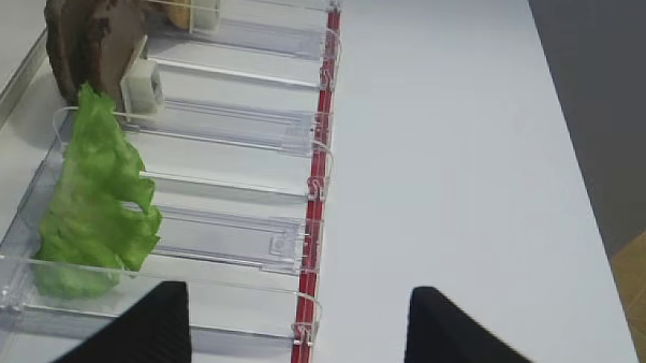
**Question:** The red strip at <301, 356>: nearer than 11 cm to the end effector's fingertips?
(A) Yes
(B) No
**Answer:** B

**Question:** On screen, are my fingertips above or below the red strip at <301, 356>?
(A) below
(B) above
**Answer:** B

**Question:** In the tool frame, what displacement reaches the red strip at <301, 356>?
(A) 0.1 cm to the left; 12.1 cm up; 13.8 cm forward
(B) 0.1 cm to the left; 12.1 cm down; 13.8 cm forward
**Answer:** B

